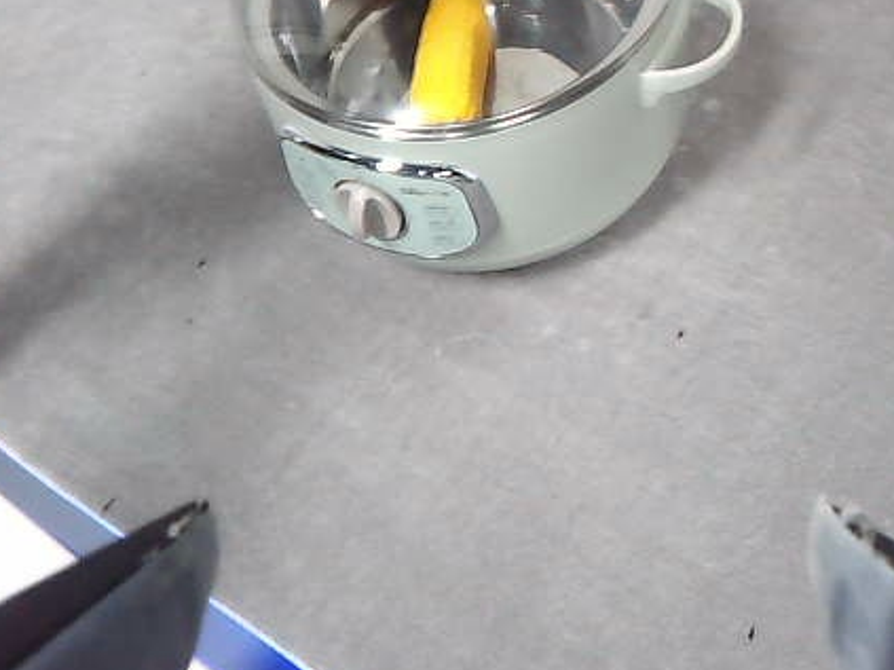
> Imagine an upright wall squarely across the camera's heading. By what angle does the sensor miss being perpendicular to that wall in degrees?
approx. 31°
